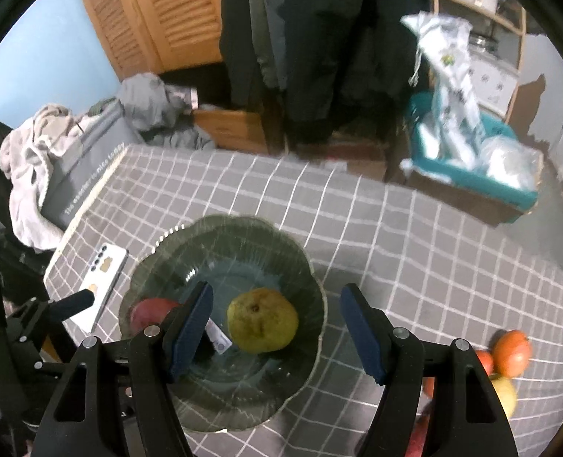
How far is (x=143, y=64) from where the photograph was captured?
0.62m

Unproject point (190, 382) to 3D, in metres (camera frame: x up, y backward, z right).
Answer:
(-0.179, -0.206, -0.104)

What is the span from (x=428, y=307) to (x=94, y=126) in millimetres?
700

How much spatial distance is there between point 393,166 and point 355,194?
34.1cm

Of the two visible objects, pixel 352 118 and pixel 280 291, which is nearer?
pixel 280 291

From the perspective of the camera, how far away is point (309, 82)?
0.41 meters

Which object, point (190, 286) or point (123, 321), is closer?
point (123, 321)

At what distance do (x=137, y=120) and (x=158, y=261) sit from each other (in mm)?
616

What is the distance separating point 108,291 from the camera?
276 millimetres

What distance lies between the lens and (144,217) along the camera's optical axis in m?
0.36

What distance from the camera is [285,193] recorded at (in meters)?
0.31

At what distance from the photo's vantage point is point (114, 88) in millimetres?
745

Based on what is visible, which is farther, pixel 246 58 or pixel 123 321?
pixel 246 58

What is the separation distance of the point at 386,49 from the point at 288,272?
1.593 ft

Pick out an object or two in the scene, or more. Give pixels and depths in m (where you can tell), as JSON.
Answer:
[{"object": "dark glass plate", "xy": [285, 256]}, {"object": "grey checked tablecloth", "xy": [415, 256], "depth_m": 0.234}, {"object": "yellow-green pear", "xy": [263, 320], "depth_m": 0.167}]

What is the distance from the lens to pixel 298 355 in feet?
0.61

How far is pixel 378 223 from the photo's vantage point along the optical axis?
25.9 centimetres

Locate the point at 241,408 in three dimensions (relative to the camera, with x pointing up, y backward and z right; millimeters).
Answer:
(-191, -184, -41)
